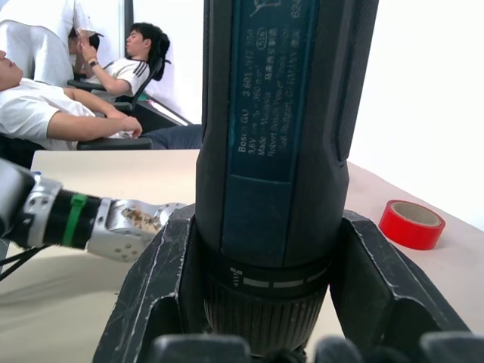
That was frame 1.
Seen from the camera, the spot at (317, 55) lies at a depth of 2.2 inches.
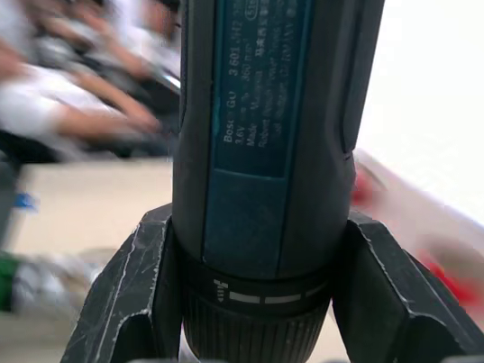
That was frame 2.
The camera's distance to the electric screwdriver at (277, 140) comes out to 2.3 inches.
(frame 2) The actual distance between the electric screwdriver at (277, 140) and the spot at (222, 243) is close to 0.9 inches.
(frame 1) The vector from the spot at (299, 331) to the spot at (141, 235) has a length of 9.9 inches.
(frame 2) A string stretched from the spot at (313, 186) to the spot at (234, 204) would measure 0.6 inches.
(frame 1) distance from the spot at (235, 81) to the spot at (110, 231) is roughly 10.9 inches
